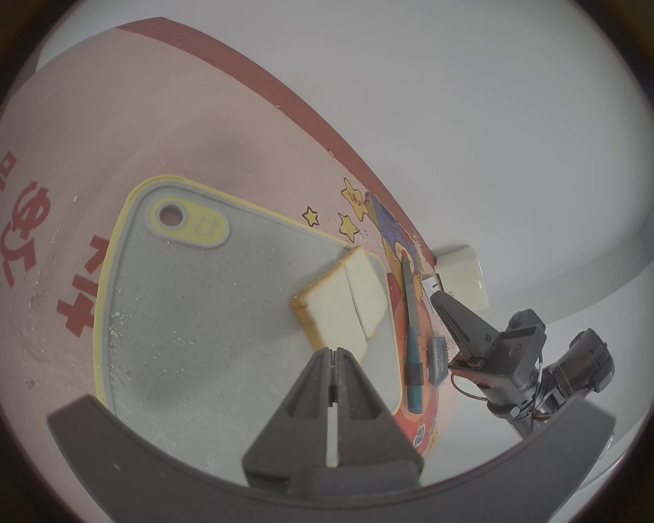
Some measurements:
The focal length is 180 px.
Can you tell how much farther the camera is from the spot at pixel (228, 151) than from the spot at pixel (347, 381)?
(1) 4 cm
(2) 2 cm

1

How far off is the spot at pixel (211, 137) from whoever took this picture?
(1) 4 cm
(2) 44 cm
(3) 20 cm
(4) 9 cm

4

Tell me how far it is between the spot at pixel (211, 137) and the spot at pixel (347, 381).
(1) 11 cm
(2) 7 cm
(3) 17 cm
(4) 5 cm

3

